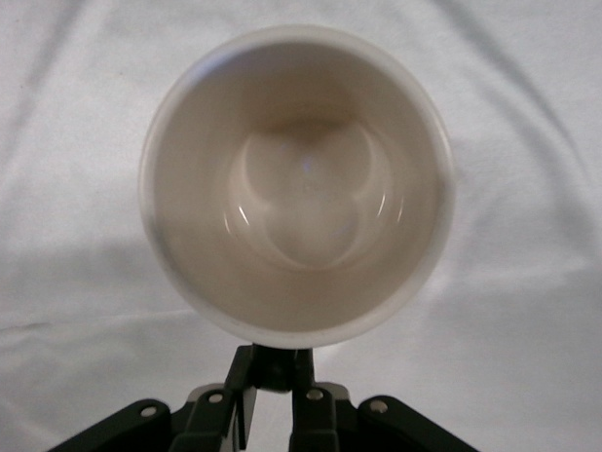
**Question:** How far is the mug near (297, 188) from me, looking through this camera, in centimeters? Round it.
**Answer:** 18 cm.

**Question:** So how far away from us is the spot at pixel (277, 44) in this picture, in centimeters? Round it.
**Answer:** 13 cm.

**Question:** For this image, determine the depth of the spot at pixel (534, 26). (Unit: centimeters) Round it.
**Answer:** 27 cm.

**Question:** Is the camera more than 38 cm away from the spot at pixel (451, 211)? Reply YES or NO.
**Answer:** NO.

